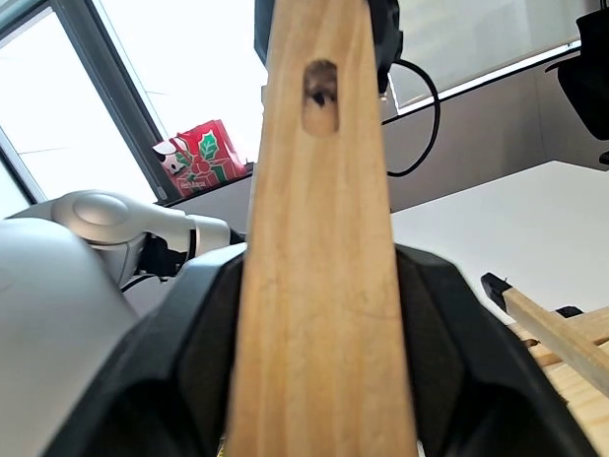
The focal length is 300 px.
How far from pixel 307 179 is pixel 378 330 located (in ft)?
0.145

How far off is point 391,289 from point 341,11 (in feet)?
0.315

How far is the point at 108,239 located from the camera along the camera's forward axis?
29.8cm

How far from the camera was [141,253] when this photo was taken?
13.24 inches

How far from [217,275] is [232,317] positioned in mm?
11

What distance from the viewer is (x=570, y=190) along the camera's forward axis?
61.9 cm

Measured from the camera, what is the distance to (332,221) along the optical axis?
80mm

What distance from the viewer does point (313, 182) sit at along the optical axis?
8.5 cm

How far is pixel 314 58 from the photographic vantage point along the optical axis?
0.099 meters

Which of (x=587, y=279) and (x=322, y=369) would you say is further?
(x=587, y=279)

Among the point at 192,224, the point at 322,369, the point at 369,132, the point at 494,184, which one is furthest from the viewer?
the point at 494,184

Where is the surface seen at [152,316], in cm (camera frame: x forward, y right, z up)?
(6.0, -3.0, -1.8)

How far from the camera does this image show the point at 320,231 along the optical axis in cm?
7.8

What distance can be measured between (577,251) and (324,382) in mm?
558

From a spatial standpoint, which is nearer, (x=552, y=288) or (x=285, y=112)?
(x=285, y=112)

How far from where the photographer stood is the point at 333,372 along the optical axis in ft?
0.209

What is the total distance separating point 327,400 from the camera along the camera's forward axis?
0.061 meters

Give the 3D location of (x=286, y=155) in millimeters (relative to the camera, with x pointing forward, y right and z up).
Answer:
(88, -5, 21)

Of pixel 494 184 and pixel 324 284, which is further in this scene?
pixel 494 184

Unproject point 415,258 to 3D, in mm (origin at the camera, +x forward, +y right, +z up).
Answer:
(72, 27, -7)

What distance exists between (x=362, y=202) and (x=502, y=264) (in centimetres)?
51.3

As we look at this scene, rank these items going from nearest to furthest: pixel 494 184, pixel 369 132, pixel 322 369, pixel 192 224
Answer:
pixel 322 369, pixel 369 132, pixel 192 224, pixel 494 184

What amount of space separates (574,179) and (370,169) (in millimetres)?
820
